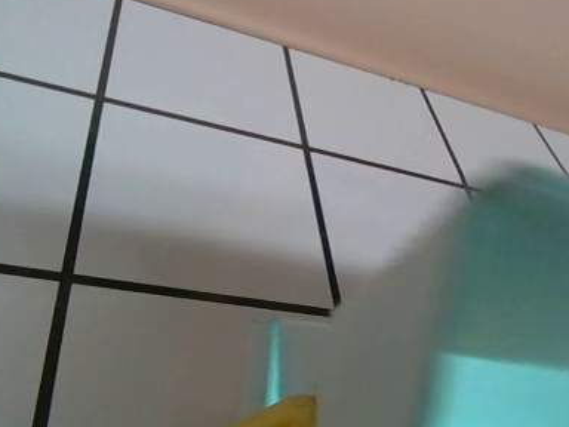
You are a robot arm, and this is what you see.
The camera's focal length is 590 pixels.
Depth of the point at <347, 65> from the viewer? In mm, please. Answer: 376
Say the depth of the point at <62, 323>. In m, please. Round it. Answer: 0.18
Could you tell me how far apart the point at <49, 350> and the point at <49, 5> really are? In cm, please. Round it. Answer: 20
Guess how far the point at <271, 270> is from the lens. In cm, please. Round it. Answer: 23
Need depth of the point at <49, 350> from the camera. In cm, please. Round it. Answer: 17
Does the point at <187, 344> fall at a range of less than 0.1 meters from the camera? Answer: no
